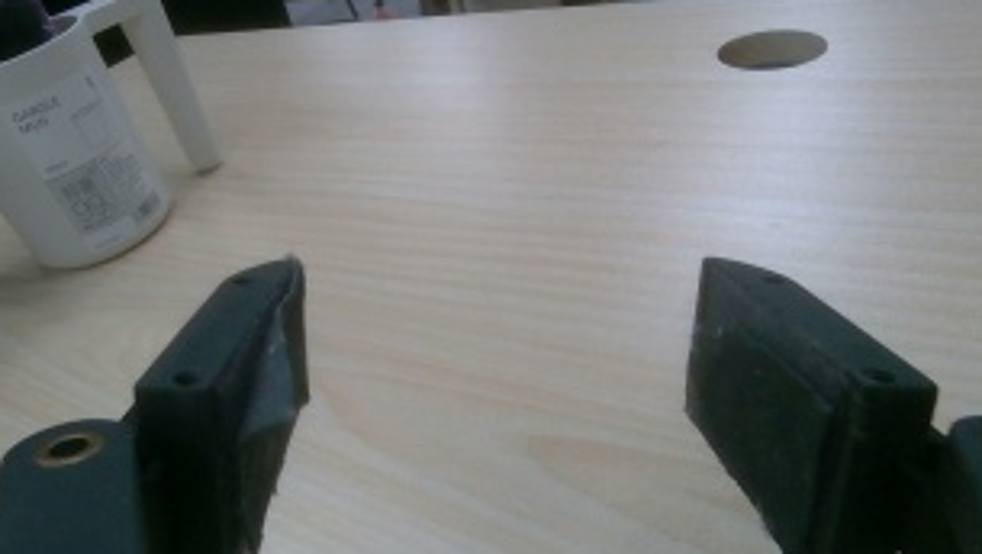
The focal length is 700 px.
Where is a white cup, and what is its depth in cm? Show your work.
Pixel: (27, 114)
Edge pixels: (34, 48), (112, 252)
Span in the image = √((112 - 34)² + (252 - 48)²) = 218 px
Physical span ≈ 9.4 cm
Distance from the camera = focal length · physical span / span in the image = 700 · 9.4 / 218 = 30.2 cm
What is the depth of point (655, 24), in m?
0.406
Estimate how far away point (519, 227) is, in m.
0.272
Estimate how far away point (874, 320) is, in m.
0.195
